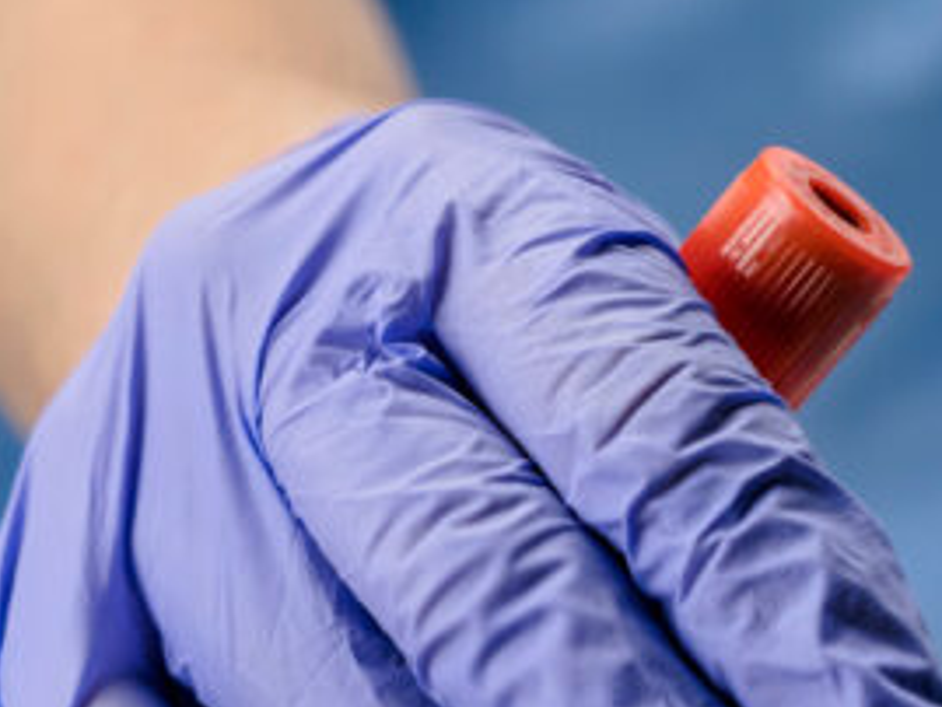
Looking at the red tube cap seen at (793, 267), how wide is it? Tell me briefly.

About 0.8 in across.

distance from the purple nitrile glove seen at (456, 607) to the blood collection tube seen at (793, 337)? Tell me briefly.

That's roughly 1.9 in.

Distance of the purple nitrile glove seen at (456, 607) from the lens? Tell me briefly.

I'd say 15.7 in.

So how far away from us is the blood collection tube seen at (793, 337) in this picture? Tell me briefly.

It's about 16.8 in away.

